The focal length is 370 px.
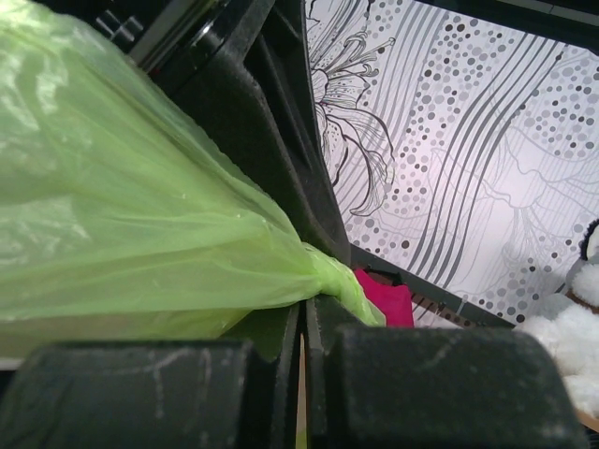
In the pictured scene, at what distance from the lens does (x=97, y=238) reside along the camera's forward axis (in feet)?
0.258

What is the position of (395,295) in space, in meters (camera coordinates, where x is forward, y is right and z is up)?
(0.584, 0.152, -0.105)

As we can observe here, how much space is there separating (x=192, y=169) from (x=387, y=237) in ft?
2.153

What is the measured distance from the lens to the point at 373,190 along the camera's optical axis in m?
0.729

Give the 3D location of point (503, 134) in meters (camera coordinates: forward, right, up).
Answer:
(0.665, 0.373, 0.176)

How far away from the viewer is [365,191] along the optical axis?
0.733 metres

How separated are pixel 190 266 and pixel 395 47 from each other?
30.81 inches

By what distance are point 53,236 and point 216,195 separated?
36mm

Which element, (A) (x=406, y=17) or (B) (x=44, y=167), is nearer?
(B) (x=44, y=167)

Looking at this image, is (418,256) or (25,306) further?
(418,256)

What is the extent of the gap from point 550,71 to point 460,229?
32.5cm

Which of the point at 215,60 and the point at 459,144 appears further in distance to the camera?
the point at 459,144

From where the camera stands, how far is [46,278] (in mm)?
75

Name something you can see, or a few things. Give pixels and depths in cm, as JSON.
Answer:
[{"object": "bag", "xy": [140, 216], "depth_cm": 8.3}]

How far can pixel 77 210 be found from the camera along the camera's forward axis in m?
0.078

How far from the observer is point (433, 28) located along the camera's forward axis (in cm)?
71.4

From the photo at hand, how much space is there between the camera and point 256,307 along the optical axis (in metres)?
0.093

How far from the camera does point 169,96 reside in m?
0.084
